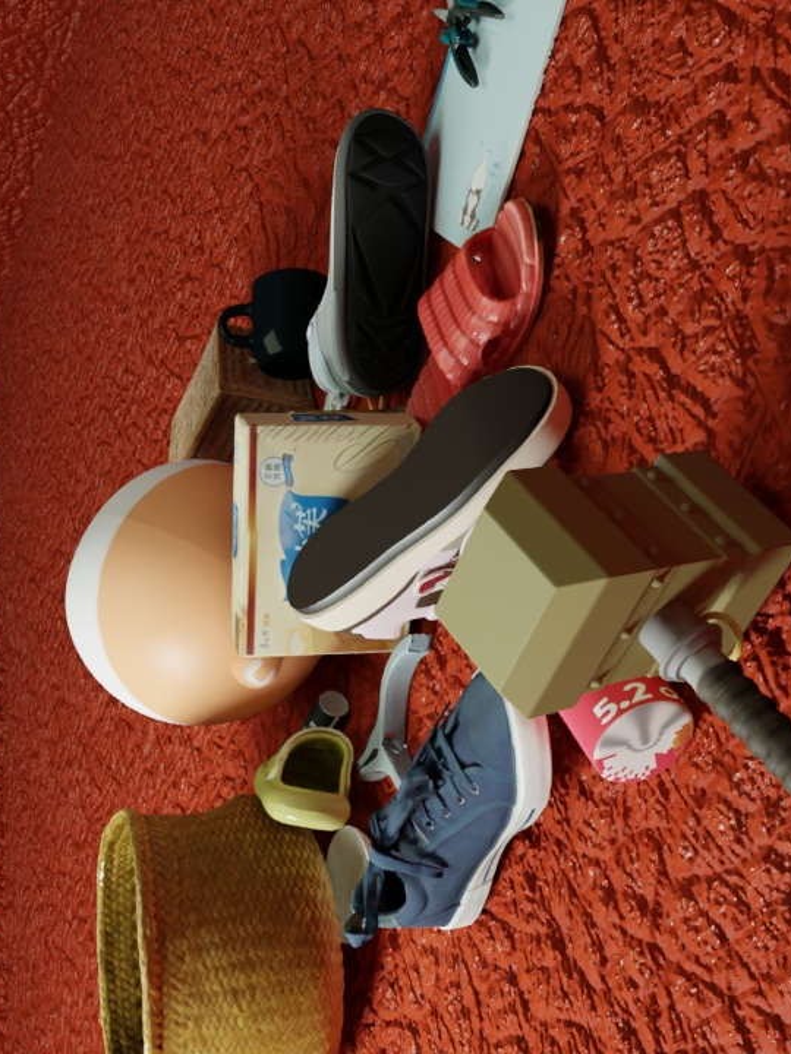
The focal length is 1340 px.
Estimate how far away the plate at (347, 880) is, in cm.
121.7
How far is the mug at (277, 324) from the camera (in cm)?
141.4
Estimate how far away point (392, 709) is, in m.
1.143
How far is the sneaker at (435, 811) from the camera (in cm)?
96.3
